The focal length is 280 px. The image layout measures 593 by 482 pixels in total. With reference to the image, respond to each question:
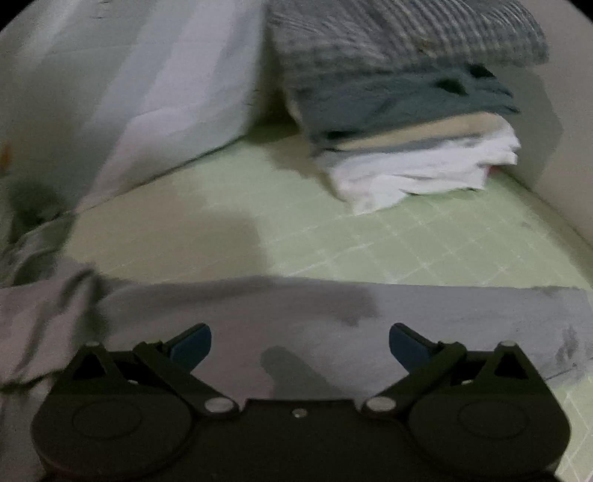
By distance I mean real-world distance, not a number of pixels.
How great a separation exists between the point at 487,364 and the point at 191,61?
42.6cm

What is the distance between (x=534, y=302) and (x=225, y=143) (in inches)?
18.22

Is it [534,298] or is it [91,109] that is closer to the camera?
[534,298]

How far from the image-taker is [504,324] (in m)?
0.18

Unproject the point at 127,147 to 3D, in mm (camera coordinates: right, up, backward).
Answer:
(-257, 162, -326)

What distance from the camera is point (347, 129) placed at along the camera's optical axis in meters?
0.21

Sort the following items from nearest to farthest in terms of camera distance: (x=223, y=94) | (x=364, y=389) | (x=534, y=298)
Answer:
(x=364, y=389) < (x=534, y=298) < (x=223, y=94)

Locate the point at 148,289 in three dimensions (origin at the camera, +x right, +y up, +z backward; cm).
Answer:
(-14.3, -3.1, -23.0)

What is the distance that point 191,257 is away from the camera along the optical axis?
10.07 inches

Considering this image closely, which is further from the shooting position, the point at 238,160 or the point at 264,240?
the point at 238,160

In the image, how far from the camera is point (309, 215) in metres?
0.29

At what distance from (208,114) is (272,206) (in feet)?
0.62

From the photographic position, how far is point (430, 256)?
0.787 ft

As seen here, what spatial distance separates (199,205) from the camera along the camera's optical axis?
31.6 cm

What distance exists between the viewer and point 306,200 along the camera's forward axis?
30.8cm

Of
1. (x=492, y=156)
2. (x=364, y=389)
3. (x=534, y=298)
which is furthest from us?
(x=492, y=156)

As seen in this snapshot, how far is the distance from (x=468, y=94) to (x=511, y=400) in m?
0.27

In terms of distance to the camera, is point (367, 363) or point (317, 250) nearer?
point (367, 363)

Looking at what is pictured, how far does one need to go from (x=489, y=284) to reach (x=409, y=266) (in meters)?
0.08

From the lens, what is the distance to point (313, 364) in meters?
0.18

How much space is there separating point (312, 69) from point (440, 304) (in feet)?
0.73

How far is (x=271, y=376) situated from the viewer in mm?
174

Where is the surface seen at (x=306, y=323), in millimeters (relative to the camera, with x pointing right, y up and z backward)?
(4, -50, -202)
